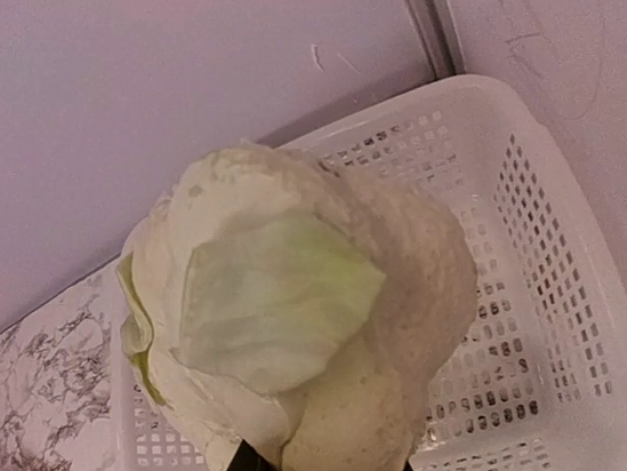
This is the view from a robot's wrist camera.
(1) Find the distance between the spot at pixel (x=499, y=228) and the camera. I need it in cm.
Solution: That's 28.3 cm.
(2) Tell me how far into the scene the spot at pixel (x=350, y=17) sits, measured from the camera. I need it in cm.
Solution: It's about 31.7 cm away.
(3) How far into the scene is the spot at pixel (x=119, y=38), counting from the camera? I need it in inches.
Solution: Roughly 11.0 in from the viewpoint.
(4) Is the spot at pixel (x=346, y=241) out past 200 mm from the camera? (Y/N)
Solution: N
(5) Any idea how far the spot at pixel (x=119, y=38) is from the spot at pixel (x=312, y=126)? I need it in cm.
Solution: They're about 22.1 cm apart.
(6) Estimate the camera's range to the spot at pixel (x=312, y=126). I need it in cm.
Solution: 41.9 cm from the camera.
